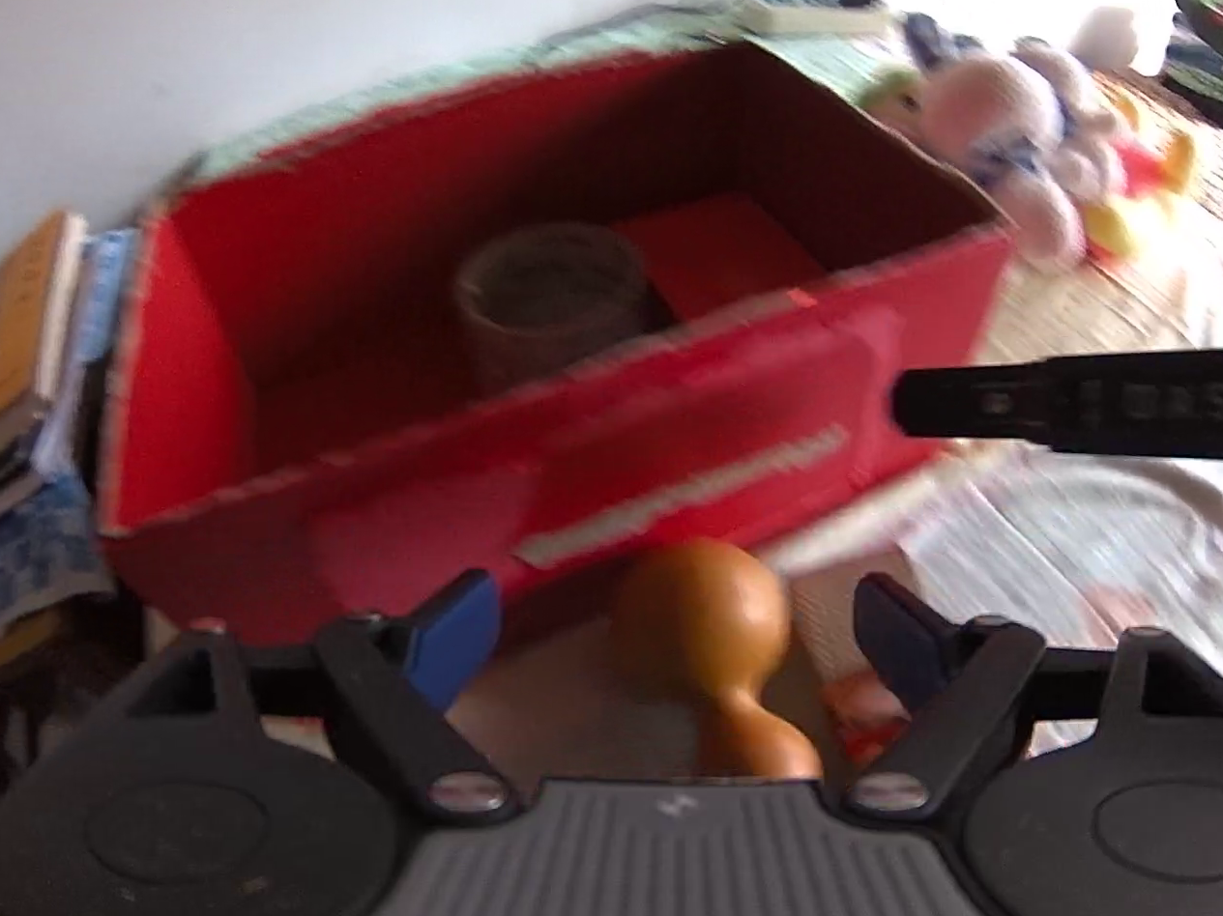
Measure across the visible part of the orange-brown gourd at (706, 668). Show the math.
Real span ~ 5.1 cm
Opposite edges: (632, 684), (785, 653)
Span in pixels = sqrt((785 - 632)**2 + (684 - 653)**2) = 156 px
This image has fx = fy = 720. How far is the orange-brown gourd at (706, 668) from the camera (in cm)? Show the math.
Distance from the camera = focal length * real span / span in pixels = 720 * 5.1 / 156 = 23.5 cm
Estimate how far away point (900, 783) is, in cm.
6.0
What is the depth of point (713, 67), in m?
0.339
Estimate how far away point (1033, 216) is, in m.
0.344
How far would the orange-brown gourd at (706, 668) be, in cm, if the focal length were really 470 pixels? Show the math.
Distance from the camera = focal length * real span / span in pixels = 470 * 5.1 / 156 = 15.4 cm
